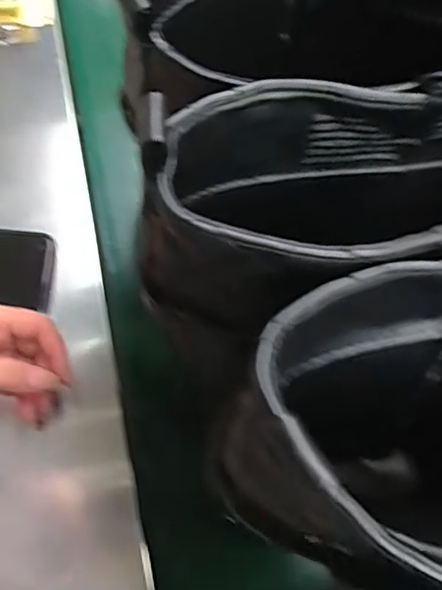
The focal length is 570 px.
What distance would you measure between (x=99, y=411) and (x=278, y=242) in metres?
0.61

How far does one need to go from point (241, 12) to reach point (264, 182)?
0.307 feet

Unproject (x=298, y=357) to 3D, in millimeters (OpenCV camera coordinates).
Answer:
(22, 18, 168)

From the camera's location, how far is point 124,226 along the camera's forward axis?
0.51m

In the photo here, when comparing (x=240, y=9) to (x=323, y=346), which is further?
(x=240, y=9)

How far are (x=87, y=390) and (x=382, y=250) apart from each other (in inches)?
23.79

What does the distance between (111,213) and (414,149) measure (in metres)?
0.36

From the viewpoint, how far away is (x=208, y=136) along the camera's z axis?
0.17 metres

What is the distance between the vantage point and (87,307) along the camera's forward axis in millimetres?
754

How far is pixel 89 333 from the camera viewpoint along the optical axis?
0.75 meters

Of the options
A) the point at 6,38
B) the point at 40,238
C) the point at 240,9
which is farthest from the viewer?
the point at 6,38

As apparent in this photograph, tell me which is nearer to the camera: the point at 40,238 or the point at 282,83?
the point at 282,83

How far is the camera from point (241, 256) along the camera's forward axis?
0.15m

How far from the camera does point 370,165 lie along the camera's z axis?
19.7 centimetres

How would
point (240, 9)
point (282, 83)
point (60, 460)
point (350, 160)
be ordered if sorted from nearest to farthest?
point (282, 83), point (350, 160), point (240, 9), point (60, 460)

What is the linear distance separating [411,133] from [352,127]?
21mm

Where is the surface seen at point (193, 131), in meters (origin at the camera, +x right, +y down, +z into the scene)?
(-0.008, -0.047, 0.160)

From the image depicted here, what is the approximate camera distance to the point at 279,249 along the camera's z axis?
5.68 inches

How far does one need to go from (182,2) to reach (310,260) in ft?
0.39

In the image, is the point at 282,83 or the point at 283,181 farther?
the point at 283,181

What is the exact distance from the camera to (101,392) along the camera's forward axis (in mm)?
702

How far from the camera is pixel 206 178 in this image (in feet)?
0.59

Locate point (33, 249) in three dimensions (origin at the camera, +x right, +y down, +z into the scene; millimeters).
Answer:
(-150, -36, 445)
